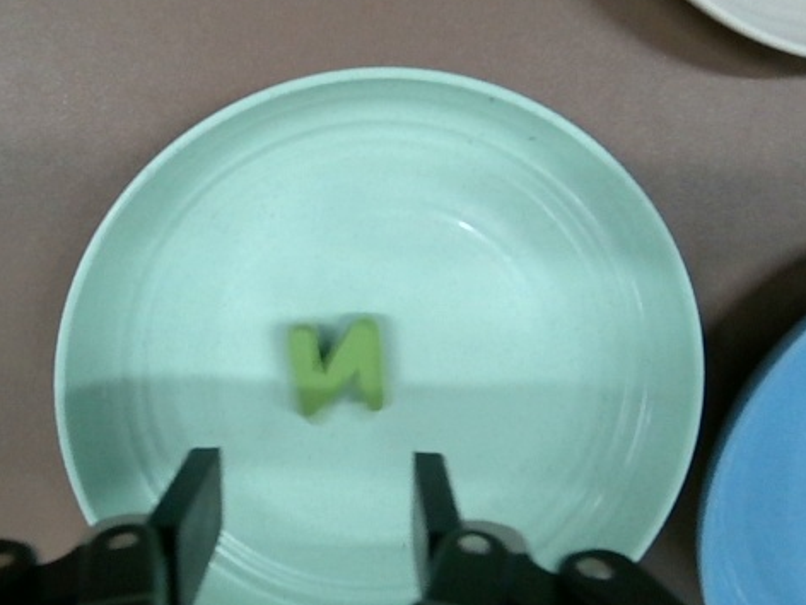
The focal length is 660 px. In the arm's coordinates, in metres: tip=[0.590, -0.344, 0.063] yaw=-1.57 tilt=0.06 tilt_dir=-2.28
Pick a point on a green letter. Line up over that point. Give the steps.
Green letter: pixel (338, 364)
Where the gripper would land: (318, 415)
Offset right in the picture ≈ 0.007 m
Offset up in the picture ≈ 0.022 m
Picture right, in the arm's axes = (cos(yaw), sin(yaw)) = (cos(-1.57), sin(-1.57)) = (0.001, -1.000)
Picture up, in the arm's axes = (-sin(yaw), cos(yaw)) = (1.000, 0.001)
Move = offset right * picture right + offset up * picture up = 0.007 * (0.001, -1.000) + 0.022 * (1.000, 0.001) = (0.022, -0.007) m
Goal = tip + move = (0.590, -0.344) + (0.022, -0.007) = (0.612, -0.351) m
Length of the move = sqrt(0.022^2 + (-0.007)^2) = 0.023 m
Already lined up (within 0.02 m)? 0.023 >= 0.02, so no
